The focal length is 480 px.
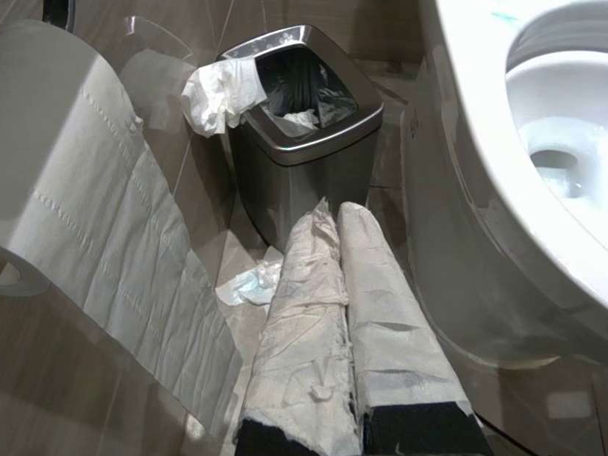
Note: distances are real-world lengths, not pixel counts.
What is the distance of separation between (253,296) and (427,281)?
0.307 m

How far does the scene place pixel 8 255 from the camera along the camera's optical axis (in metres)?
0.170

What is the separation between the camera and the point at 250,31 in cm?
92.3

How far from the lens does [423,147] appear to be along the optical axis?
2.759 ft

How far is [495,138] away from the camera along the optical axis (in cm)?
45.1

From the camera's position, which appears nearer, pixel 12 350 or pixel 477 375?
pixel 12 350

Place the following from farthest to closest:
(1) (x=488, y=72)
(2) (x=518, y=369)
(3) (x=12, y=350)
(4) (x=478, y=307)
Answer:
(2) (x=518, y=369)
(4) (x=478, y=307)
(1) (x=488, y=72)
(3) (x=12, y=350)

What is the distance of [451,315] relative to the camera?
0.783 m

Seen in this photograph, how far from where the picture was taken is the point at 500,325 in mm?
698

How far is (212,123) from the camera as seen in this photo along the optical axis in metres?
0.644

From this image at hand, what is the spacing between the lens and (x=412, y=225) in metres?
0.917

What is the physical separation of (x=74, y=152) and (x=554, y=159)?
672 millimetres

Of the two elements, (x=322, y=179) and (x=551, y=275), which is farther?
(x=322, y=179)

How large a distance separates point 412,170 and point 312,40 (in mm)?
332

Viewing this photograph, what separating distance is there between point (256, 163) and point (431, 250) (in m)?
0.338

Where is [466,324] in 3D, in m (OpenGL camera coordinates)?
(0.261, -0.157, -0.761)

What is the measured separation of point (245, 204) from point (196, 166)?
0.142 m

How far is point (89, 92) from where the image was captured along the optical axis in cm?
21.2

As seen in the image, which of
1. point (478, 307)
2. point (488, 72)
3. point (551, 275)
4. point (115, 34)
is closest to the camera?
point (551, 275)

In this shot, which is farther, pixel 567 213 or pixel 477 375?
pixel 477 375

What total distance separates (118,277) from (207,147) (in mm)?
511

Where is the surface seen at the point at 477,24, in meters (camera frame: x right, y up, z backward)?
(0.192, 0.224, -0.539)

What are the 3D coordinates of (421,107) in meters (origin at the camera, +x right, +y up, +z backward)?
(0.205, 0.209, -0.842)
